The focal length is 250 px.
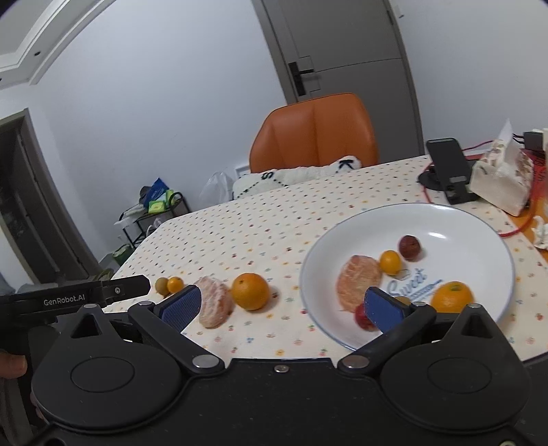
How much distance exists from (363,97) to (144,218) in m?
1.933

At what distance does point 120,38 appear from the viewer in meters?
1.301

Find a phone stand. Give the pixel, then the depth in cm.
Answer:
(449, 169), 32.7 cm

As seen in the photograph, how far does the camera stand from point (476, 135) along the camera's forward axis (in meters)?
0.864

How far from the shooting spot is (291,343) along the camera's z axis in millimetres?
218

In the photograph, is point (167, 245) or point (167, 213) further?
point (167, 213)

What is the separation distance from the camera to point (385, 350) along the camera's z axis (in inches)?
2.41

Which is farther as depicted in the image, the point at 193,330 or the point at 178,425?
the point at 193,330

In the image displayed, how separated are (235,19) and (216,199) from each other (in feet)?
4.178

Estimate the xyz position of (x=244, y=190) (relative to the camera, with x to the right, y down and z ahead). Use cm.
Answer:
(-12.9, -12.8, 87.1)

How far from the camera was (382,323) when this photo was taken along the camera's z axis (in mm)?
105

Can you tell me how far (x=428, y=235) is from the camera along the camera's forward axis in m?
0.257

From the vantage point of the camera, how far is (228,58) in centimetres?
141.9

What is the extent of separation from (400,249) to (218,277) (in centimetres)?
24.0

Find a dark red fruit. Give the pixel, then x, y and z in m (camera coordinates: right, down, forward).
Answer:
(409, 246), at (0.132, 0.020, 0.243)

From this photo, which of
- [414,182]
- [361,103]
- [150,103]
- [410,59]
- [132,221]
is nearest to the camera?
[414,182]

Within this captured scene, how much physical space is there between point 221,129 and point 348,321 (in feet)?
5.685

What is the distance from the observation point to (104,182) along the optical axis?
196.3 cm

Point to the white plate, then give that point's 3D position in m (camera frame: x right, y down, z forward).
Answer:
[455, 225], at (0.191, -0.002, 0.235)

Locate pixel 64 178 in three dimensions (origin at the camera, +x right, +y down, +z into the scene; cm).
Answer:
(-227.7, -51.5, 192.7)
